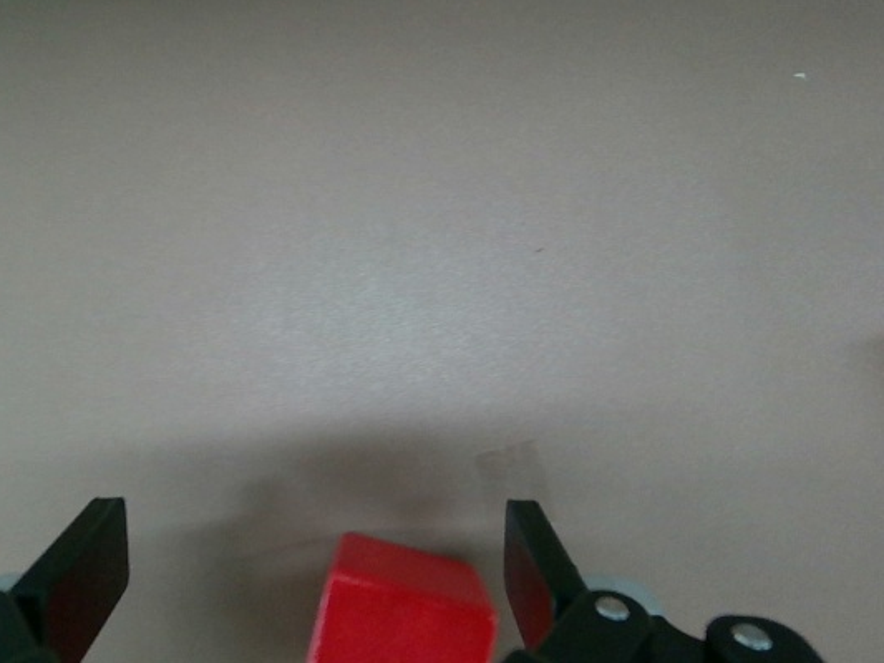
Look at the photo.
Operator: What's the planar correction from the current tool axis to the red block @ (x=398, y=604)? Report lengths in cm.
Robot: 2.2 to the right; 3.2 down
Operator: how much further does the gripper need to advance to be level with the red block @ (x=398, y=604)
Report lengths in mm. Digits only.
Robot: 11
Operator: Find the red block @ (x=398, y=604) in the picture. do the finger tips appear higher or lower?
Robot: higher
